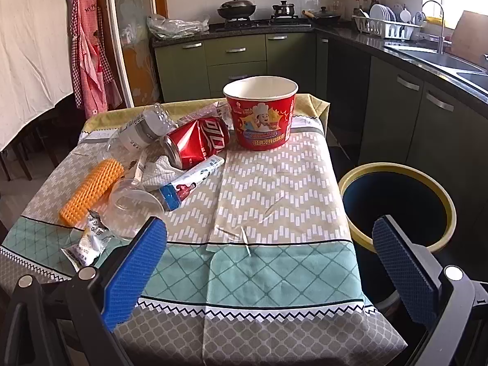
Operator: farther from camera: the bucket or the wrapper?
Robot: The bucket
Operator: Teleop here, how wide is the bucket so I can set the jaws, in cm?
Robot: 11.4 cm
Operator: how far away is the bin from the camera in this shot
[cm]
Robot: 49.0 cm
